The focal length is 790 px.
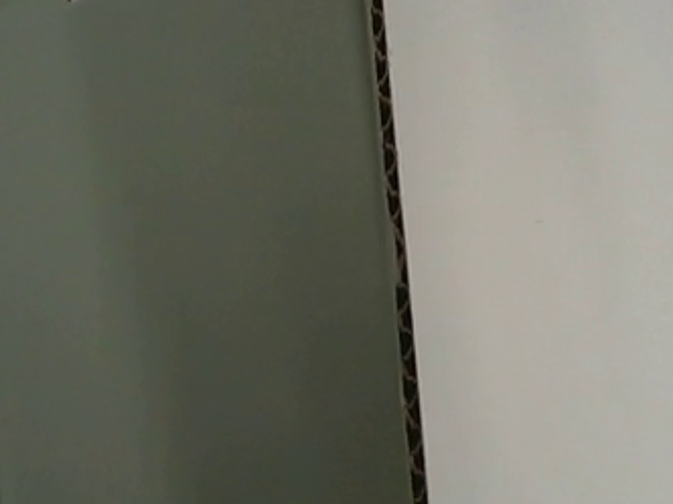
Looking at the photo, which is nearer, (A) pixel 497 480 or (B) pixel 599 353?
(A) pixel 497 480

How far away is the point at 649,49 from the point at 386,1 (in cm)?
16.9

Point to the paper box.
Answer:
[173, 310]

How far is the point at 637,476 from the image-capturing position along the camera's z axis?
334 mm

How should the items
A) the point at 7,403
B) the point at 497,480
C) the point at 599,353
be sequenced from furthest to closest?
the point at 599,353
the point at 497,480
the point at 7,403

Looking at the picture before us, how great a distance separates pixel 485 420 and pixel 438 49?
0.430ft

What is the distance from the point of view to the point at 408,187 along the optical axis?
0.26 meters

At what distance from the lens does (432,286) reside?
0.27 metres

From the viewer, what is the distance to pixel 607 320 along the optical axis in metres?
0.33

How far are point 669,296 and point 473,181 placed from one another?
144 mm

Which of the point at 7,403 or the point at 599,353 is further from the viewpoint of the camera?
the point at 599,353

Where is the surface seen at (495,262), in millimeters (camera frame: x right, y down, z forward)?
(58, 4, 285)

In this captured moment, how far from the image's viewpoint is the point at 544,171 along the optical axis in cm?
30.6

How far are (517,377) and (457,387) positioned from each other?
3.3 cm

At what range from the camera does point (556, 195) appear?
0.31m

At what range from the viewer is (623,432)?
33.0cm

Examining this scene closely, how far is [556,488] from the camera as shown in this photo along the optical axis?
299 mm

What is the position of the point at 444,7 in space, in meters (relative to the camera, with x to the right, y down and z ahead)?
(0.038, -0.086, 0.277)
